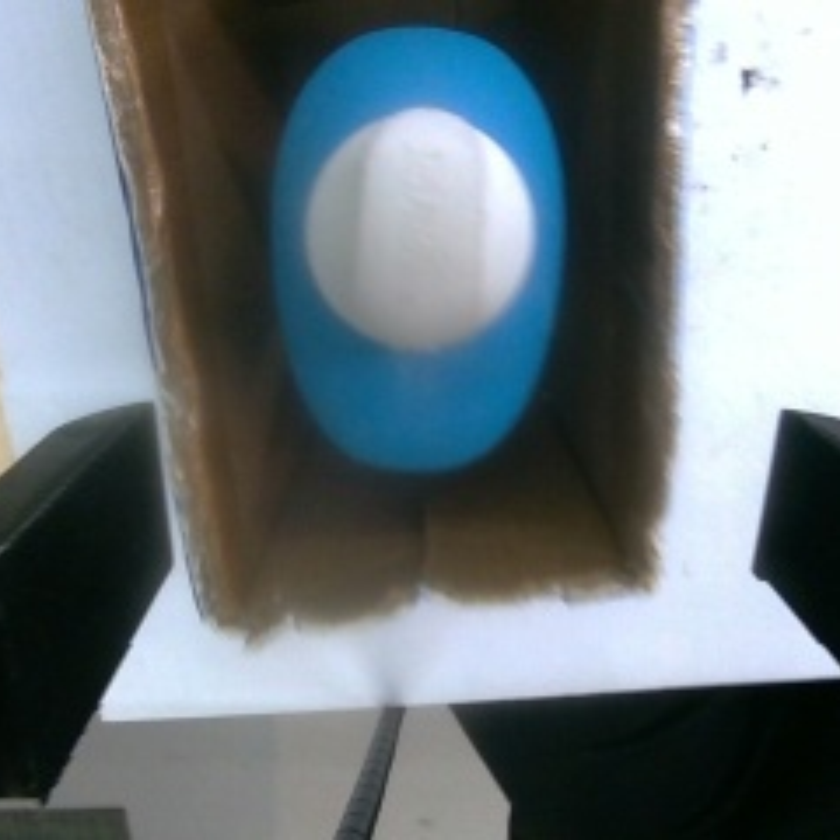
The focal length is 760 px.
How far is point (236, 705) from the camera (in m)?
0.361
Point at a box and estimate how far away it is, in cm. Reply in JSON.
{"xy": [621, 299], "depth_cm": 15.4}
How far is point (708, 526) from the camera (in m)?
0.326
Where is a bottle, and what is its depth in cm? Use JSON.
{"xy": [418, 246], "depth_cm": 10.2}
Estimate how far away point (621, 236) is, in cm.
15.1
